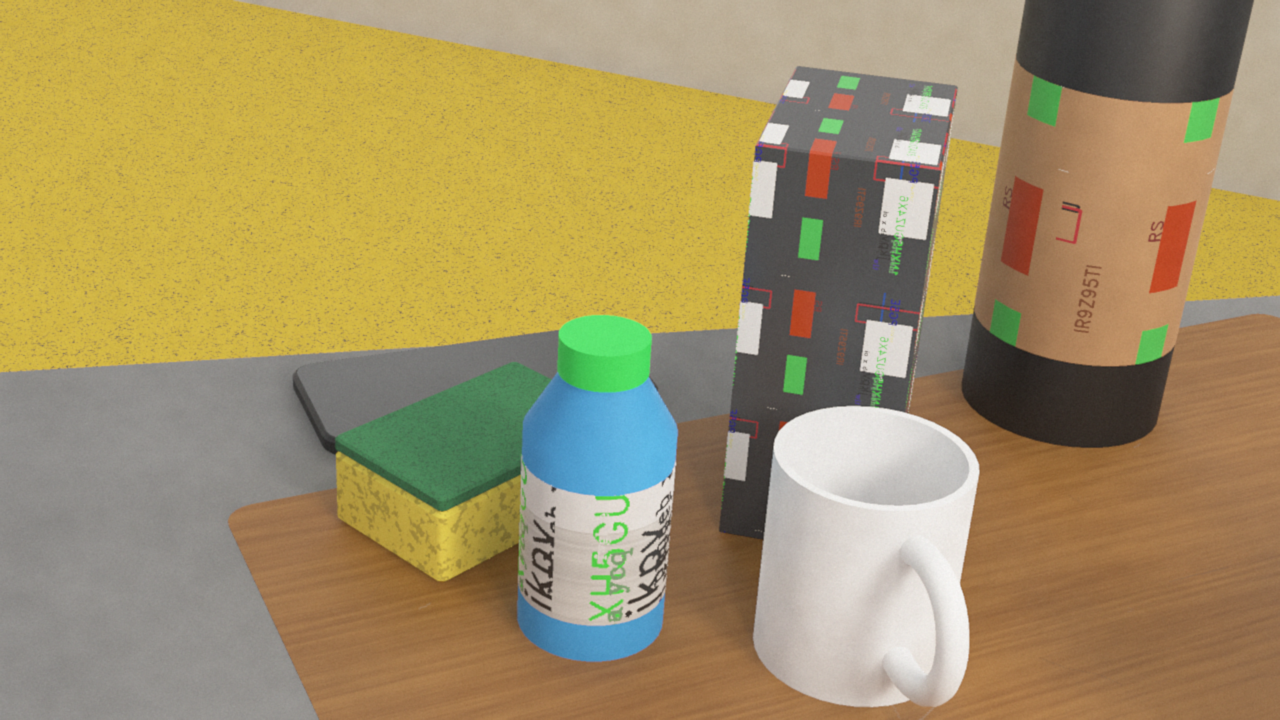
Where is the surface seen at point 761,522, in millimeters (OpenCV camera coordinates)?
(46, 62, 630)

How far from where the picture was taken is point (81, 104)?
382.0 centimetres

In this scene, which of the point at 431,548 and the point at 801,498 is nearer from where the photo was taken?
the point at 801,498

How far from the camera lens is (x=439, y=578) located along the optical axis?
23.39 inches

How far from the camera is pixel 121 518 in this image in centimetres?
62.3

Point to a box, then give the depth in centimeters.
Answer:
(832, 262), 57.7 centimeters

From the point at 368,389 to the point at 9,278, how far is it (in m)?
2.494

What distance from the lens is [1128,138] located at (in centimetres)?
64.9

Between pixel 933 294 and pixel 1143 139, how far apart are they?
2526mm

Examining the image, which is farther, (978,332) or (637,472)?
(978,332)

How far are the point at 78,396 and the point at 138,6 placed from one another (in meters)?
4.136

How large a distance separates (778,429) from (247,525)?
7.97 inches

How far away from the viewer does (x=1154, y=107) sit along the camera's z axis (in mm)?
643

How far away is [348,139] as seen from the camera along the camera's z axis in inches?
146.30

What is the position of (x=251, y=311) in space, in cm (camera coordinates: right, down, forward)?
(-68.4, -8.5, 291.5)

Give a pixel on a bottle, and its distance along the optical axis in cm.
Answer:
(596,497), 53.1 cm

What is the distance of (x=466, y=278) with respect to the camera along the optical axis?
121.68 inches

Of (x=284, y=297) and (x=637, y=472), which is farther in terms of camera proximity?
(x=284, y=297)

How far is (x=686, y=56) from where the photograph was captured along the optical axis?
4164mm
